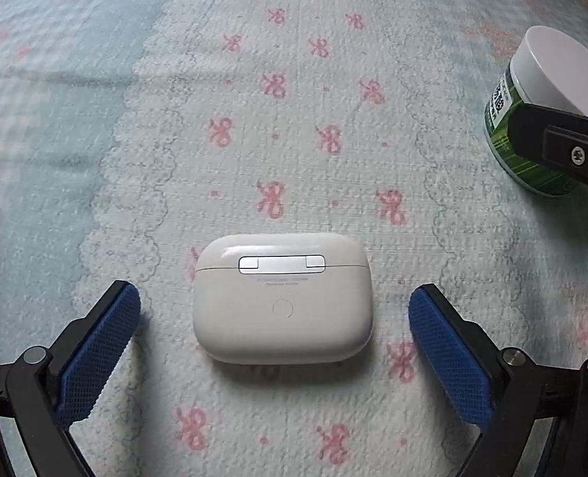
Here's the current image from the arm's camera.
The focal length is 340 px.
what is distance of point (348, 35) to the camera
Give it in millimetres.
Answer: 162 millimetres
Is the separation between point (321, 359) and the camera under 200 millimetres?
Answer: yes
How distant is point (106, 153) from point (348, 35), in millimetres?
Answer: 142 millimetres
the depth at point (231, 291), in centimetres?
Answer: 10.0 centimetres
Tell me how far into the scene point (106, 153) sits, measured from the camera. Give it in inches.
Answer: 5.3 inches
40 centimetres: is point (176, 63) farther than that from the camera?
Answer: no
